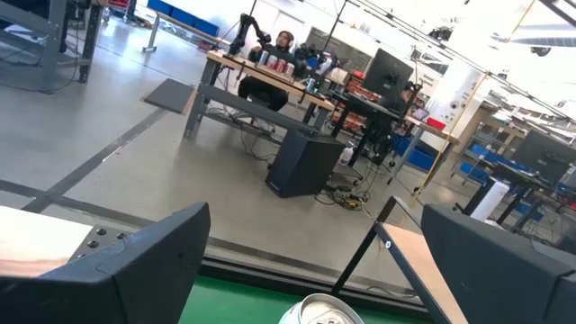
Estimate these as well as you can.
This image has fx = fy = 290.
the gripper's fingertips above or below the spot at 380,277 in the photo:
above
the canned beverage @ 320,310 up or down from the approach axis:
down
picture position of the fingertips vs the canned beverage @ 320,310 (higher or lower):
higher
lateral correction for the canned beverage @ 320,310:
right
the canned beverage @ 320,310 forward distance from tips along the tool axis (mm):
181
